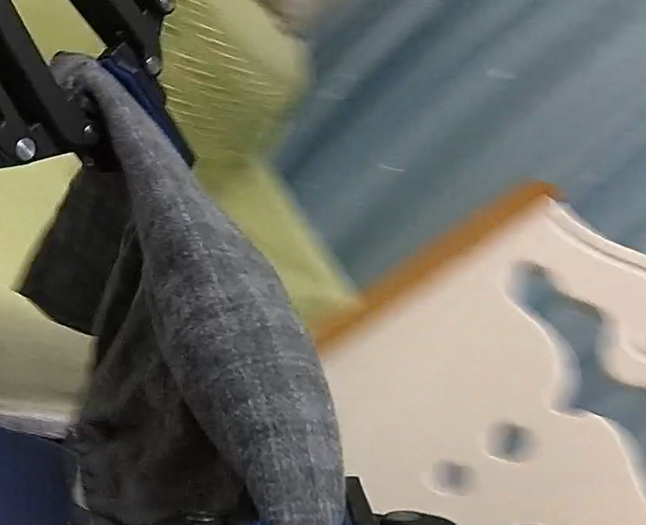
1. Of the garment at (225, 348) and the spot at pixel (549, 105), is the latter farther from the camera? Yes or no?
Yes
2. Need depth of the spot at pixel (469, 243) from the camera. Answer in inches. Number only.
20.6
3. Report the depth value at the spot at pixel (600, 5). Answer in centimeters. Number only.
121.3
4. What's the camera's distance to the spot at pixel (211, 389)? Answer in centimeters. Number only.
11.0
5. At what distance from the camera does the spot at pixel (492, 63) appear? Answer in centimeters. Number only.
131.0
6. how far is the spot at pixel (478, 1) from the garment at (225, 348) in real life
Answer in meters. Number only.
1.454
